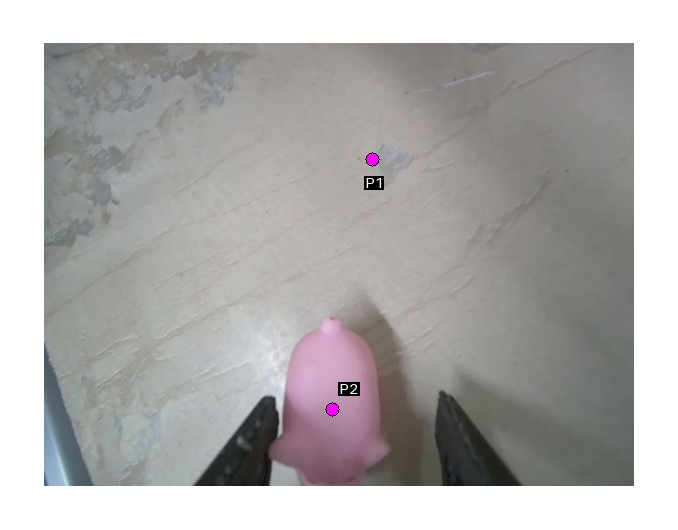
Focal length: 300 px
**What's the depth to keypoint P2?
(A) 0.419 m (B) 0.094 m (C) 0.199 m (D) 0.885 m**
B

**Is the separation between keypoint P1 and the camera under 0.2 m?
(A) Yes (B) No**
A

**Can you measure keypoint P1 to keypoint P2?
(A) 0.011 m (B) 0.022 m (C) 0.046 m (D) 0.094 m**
D

